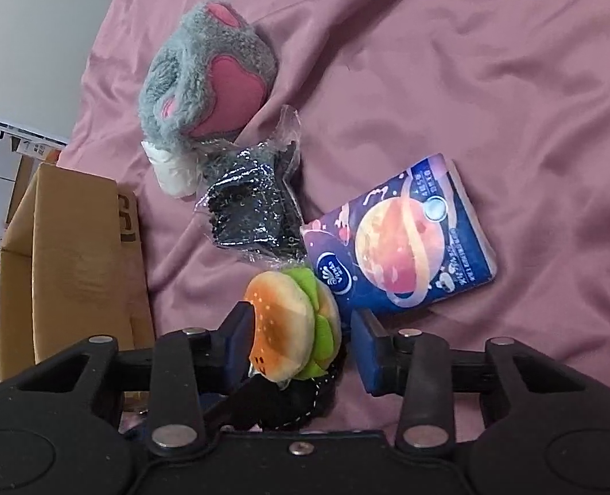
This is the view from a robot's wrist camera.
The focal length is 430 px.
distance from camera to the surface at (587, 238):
0.131 metres
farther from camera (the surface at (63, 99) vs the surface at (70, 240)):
the surface at (63, 99)
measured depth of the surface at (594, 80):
0.127 metres
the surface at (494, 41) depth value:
0.157 metres
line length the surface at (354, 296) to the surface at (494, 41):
0.125 metres
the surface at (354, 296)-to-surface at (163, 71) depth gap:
0.066 metres
